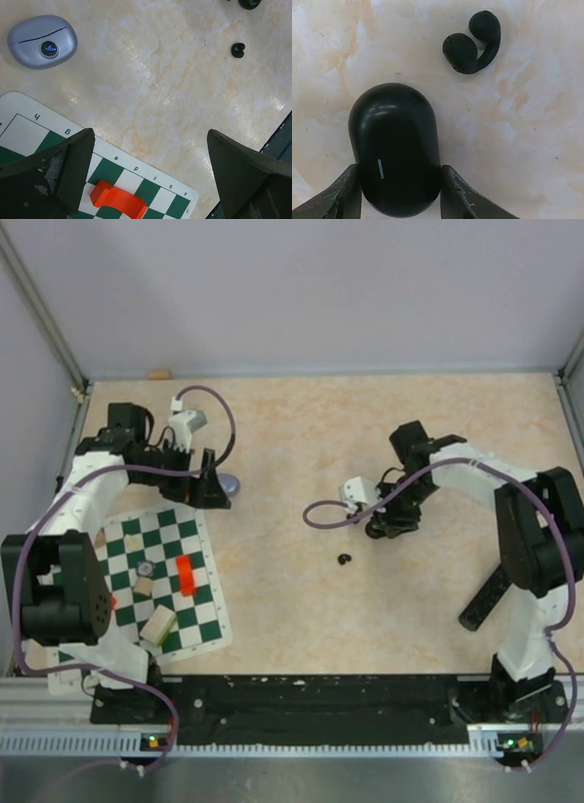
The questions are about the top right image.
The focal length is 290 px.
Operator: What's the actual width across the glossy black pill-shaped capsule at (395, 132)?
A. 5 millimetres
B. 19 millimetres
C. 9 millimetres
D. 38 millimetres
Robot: D
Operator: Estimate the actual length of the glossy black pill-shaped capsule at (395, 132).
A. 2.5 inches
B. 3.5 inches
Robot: A
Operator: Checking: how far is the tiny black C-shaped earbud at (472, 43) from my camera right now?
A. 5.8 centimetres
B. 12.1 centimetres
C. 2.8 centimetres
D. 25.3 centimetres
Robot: B
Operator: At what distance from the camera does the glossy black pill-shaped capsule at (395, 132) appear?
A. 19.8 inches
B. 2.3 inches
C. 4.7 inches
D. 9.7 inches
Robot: C
